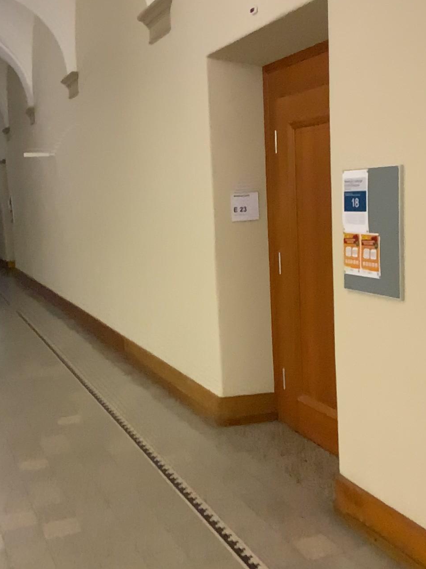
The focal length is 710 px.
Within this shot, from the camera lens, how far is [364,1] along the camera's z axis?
319cm

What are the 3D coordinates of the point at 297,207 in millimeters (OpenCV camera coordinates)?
(570, -516, 4775)

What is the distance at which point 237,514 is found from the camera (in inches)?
151

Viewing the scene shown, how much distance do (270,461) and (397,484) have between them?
4.45 ft

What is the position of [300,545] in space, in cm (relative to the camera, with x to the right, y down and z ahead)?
(43, 128, 349)

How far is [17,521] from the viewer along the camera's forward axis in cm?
384

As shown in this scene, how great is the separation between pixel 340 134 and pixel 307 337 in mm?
1775

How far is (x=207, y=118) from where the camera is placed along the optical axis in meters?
4.89

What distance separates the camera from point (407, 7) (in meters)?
2.93

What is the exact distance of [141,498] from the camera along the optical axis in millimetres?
4087

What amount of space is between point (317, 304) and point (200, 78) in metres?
1.77

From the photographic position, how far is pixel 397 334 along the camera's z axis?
127 inches

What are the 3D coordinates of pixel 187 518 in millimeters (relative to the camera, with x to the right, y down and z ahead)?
(-138, 1258, 3816)

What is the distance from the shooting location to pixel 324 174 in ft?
14.5

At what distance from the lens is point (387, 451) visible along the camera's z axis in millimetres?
3384
